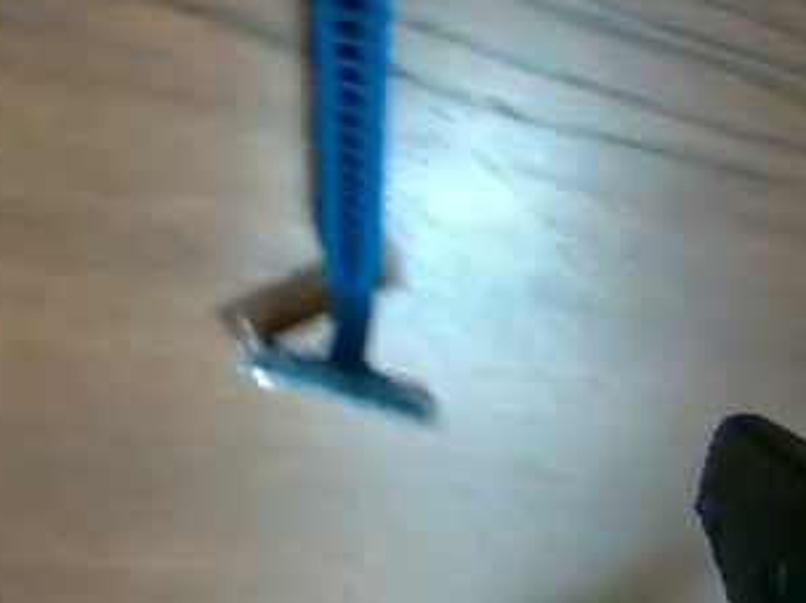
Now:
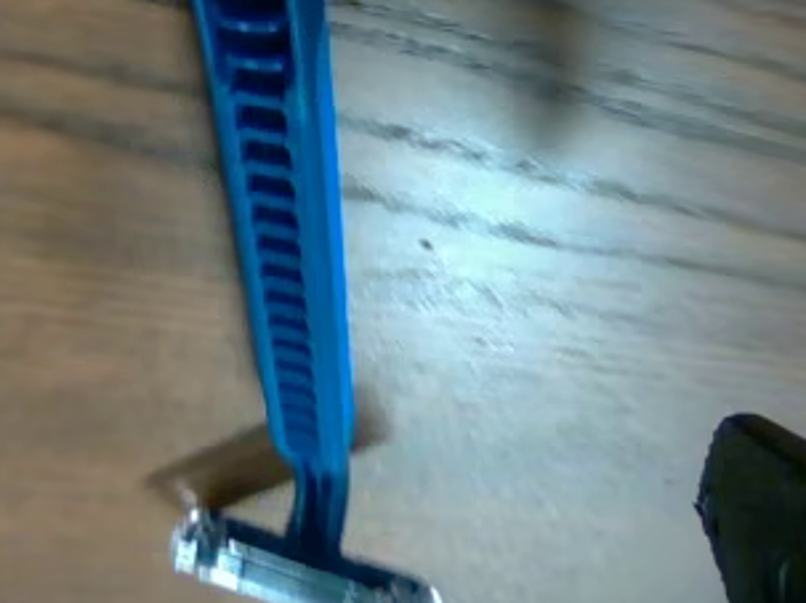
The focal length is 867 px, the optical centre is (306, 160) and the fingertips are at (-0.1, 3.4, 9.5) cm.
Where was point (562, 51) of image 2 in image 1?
out of view
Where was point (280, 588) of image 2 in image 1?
[323, 386]
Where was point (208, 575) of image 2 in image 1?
[267, 378]
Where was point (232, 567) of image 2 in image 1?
[286, 371]
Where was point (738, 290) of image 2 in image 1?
[661, 166]
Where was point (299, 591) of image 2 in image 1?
[337, 387]
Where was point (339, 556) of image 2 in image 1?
[367, 369]
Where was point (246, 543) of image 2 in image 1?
[295, 355]
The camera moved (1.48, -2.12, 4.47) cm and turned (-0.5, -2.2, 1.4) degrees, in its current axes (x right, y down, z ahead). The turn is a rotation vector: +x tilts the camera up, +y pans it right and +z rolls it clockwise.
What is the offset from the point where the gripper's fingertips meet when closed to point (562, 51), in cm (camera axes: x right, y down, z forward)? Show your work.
In image 1: out of view, so can't triangulate
Estimated depth ≈ 9.6 cm
Right of the camera = (x - centre x) * depth / focal length = (562 - 306) * 9.6 / 867 = 2.8 cm
Down from the camera = (y - centre y) * depth / focal length = (51 - 160) * 9.6 / 867 = -1.2 cm
Offset = (right, down, depth) - fingertips = (2.8, -1.2, 9.6) - (-0.1, 3.4, 9.5) = (2.9, -4.6, 0.1) cm
Between the fingers? no
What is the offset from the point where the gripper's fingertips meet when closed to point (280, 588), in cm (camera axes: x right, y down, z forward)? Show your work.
In image 1: (323, 386)
Lens distortion: small
Without the rotation = (323, 386) rotated by (0.5, 2.2, -1.4) degrees = (362, 377)
Shift in y = 377 - 588 = -211 px
Pixels from centre = 377 - 160 = 217 px
Depth = (focal length * move down - pixels from centre * move ahead) / shift = (867 * (-2.12) - 217 * 4.47) / (-211) = (-1838.04 - 969.99) / (-211) = -2808.03 / (-211) = 13.3 cm
Right of the camera = (x - centre x) * depth / focal length = (280 - 306) * 13.3 / 867 = -0.4 cm
Down from the camera = (y - centre y) * depth / focal length = (588 - 160) * 13.3 / 867 = 6.6 cm
Offset = (right, down, depth) - fingertips = (-0.4, 6.6, 13.3) - (-0.1, 3.4, 9.5) = (-0.3, 3.2, 3.8) cm
Between the fingers? no
